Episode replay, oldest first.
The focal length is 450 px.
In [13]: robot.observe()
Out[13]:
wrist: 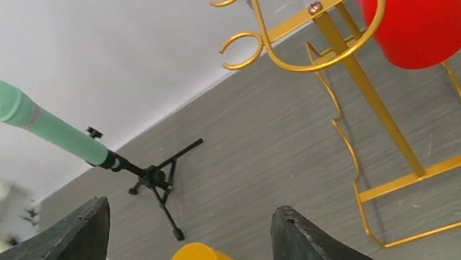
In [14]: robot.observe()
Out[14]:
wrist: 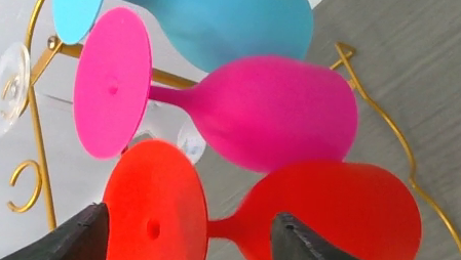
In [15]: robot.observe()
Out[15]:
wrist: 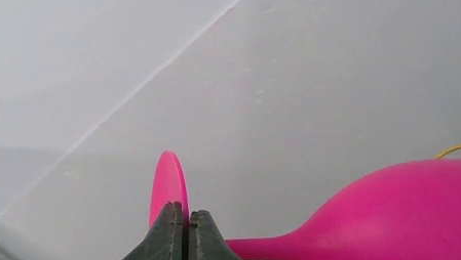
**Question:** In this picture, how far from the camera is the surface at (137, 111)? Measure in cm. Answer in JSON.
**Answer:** {"answer_cm": 69.2}

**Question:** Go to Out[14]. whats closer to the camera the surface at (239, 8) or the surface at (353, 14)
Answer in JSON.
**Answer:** {"answer": "surface at (239, 8)"}

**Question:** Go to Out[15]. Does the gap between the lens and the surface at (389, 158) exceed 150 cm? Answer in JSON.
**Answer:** {"answer": false}

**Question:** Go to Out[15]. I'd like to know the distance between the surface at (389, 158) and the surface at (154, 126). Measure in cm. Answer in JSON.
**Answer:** {"answer_cm": 35.2}

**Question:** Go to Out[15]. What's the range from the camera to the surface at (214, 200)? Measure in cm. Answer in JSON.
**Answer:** {"answer_cm": 75.8}

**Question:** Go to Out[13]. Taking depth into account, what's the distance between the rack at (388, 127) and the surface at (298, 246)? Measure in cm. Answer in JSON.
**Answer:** {"answer_cm": 34.2}

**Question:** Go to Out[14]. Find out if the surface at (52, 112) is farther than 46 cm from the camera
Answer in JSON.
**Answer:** {"answer": true}

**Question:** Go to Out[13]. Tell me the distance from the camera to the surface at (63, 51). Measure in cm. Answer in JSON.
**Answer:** {"answer_cm": 78.5}

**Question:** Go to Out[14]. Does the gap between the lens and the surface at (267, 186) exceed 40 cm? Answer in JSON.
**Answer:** {"answer": false}

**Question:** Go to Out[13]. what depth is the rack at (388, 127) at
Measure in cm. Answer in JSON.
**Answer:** {"answer_cm": 42.5}

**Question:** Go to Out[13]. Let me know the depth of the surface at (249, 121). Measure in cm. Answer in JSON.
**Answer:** {"answer_cm": 77.4}

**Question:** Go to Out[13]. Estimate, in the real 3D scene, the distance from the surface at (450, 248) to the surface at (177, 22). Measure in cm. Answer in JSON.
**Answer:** {"answer_cm": 54.4}

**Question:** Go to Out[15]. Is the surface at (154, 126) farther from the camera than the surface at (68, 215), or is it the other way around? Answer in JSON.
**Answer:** {"answer": "surface at (68, 215)"}

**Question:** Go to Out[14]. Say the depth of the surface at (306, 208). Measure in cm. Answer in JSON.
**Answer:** {"answer_cm": 22.2}

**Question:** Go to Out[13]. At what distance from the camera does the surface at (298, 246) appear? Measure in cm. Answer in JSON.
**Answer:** {"answer_cm": 11.0}

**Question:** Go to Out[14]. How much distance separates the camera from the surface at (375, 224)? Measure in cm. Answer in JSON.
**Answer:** {"answer_cm": 23.8}

